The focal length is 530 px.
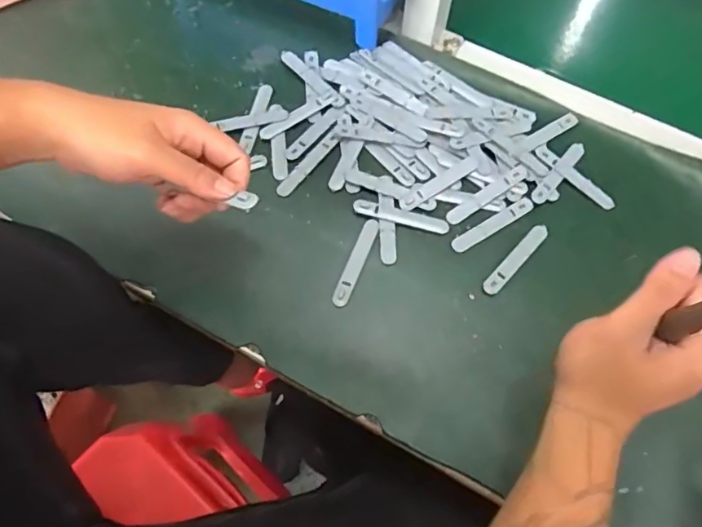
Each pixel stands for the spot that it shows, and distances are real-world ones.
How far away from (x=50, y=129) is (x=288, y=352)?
248 millimetres

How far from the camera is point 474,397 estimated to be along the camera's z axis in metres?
0.47

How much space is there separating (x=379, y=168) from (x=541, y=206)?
16.9 cm

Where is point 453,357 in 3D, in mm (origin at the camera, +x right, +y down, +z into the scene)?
(92, 85, 479)

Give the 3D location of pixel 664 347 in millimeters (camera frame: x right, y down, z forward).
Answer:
(185, 49, 314)

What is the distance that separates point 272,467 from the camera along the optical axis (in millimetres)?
1092

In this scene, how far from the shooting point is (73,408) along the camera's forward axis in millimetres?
926

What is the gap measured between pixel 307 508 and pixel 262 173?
1.119ft

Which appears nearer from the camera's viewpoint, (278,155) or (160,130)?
(160,130)

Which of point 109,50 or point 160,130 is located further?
point 109,50

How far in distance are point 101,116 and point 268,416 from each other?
88.3cm

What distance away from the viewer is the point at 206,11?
64.8cm

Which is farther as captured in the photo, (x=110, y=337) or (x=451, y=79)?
(x=451, y=79)

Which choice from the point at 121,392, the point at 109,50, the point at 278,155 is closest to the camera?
the point at 278,155

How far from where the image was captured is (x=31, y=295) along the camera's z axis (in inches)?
15.32

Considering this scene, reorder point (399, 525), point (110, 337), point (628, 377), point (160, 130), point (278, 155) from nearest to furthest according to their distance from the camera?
point (628, 377) → point (160, 130) → point (110, 337) → point (399, 525) → point (278, 155)

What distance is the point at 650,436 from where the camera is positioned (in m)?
0.46

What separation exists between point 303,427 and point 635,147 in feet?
2.70

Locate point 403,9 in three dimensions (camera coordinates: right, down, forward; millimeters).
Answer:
(60, -287, 603)

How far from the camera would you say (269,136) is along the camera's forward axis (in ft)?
1.85

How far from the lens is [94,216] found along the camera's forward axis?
0.52 metres

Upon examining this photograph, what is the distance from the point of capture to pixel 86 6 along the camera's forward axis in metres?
0.65

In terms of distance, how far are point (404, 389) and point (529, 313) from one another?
0.14 m
